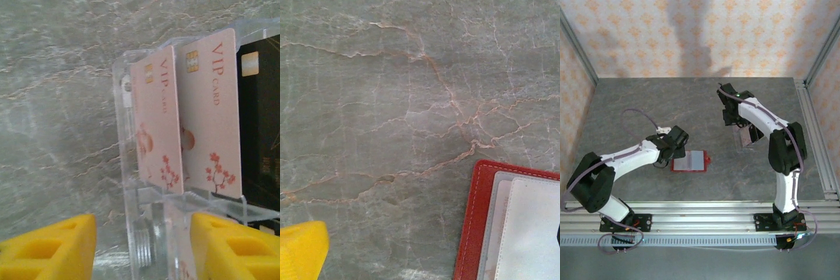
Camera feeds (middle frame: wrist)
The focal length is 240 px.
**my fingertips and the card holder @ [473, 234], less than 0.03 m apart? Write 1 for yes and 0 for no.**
0

